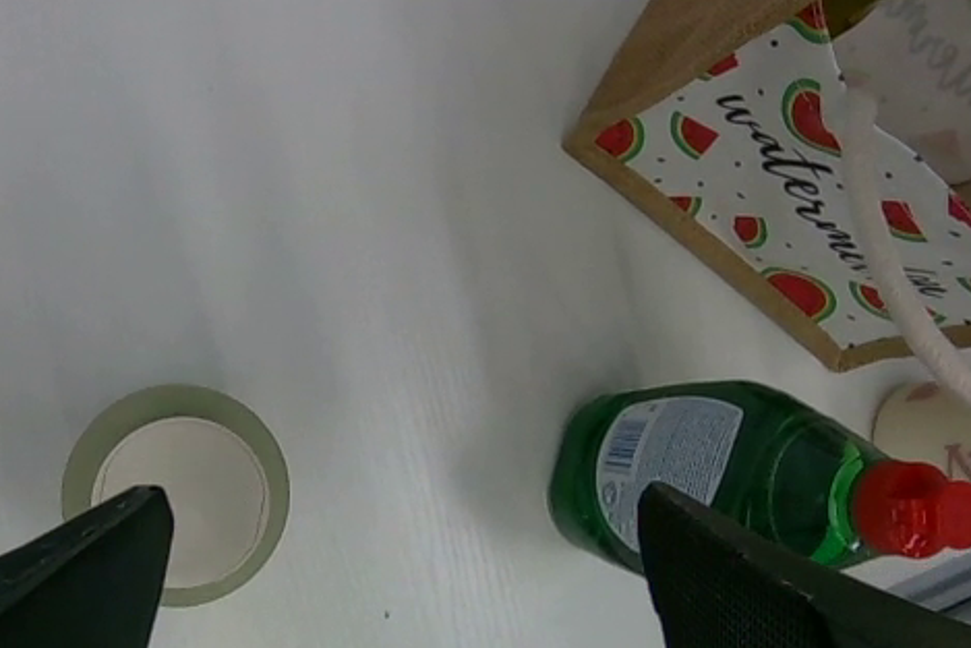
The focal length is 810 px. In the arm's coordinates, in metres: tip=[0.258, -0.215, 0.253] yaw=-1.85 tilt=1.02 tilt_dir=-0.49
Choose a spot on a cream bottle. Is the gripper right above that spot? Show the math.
Cream bottle: at (961, 452)
Spot straight below the gripper: (290, 500)
Error right in the image ≈ 0.383 m
Error up in the image ≈ 0.021 m
Image right, in the arm's axes = (cos(yaw), sin(yaw)) = (cos(-1.85), sin(-1.85)) = (-0.276, -0.961)
Image up, in the arm's axes = (-sin(yaw), cos(yaw)) = (0.961, -0.276)
Move = error right * image right + error up * image up = 0.383 * (-0.276, -0.961) + 0.021 * (0.961, -0.276) = (-0.086, -0.374) m
New position = tip + move = (0.258, -0.215) + (-0.086, -0.374) = (0.172, -0.589) m
Length of the move = sqrt((-0.086)^2 + (-0.374)^2) = 0.384 m
Lined up (within 0.02 m)? 0.384 >= 0.02, so no
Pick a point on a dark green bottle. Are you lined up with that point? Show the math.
Dark green bottle: at (713, 473)
Spot straight below the gripper: (290, 500)
Error right in the image ≈ 0.166 m
Error up in the image ≈ 0.009 m
Image right, in the arm's axes = (cos(yaw), sin(yaw)) = (cos(-1.85), sin(-1.85)) = (-0.276, -0.961)
Image up, in the arm's axes = (-sin(yaw), cos(yaw)) = (0.961, -0.276)
Move = error right * image right + error up * image up = 0.166 * (-0.276, -0.961) + 0.009 * (0.961, -0.276) = (-0.037, -0.162) m
New position = tip + move = (0.258, -0.215) + (-0.037, -0.162) = (0.221, -0.377) m
Length of the move = sqrt((-0.037)^2 + (-0.162)^2) = 0.166 m
Lined up (within 0.02 m)? 0.166 >= 0.02, so no
